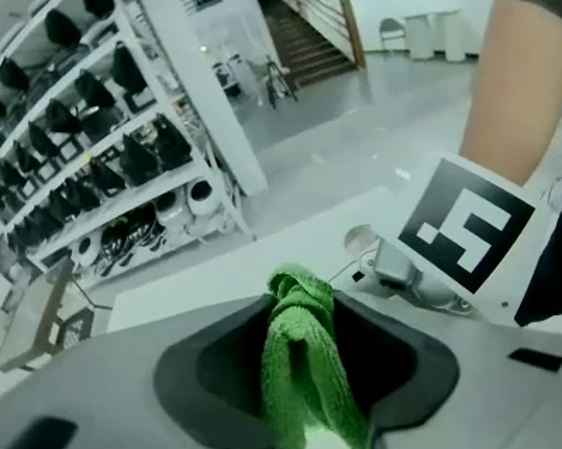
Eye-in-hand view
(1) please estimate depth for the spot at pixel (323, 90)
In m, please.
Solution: 2.817 m.
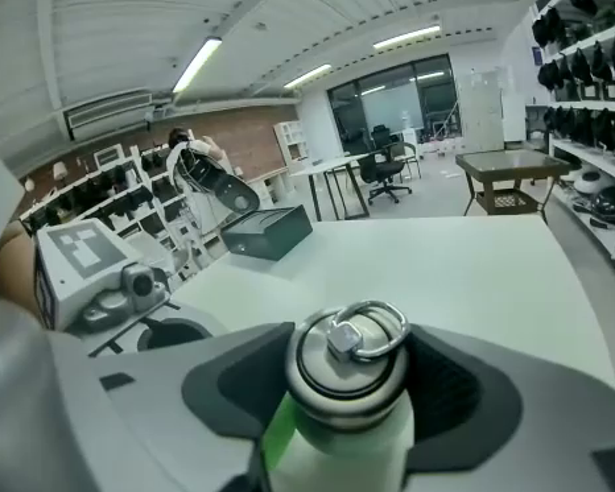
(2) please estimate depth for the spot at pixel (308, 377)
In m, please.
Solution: 0.077 m.
